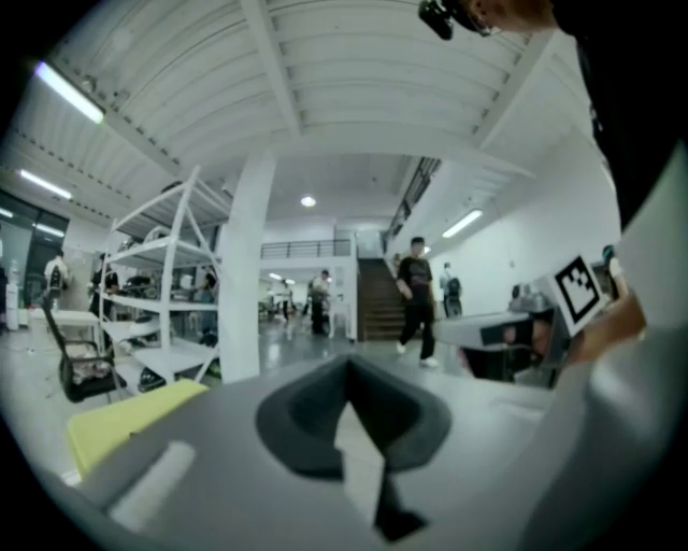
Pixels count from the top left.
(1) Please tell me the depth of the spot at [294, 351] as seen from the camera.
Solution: ~7.7 ft
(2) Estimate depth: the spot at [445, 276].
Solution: ~13.0 ft
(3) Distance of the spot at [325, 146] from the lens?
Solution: ~4.6 ft
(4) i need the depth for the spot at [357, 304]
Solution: ~9.7 ft
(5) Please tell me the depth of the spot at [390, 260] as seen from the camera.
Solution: ~19.8 ft
